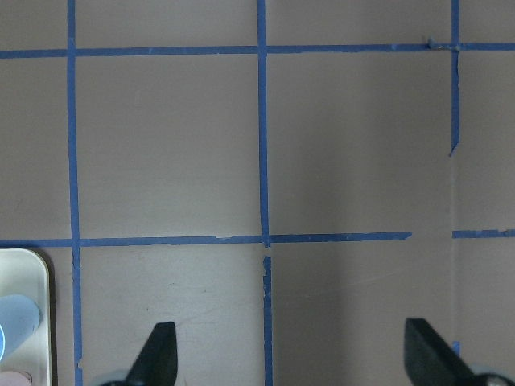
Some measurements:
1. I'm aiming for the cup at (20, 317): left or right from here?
Left
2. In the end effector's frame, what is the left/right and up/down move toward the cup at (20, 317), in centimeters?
Left by 28.9 centimeters and down by 11.3 centimeters
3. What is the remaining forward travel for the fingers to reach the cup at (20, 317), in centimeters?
25.3 centimeters
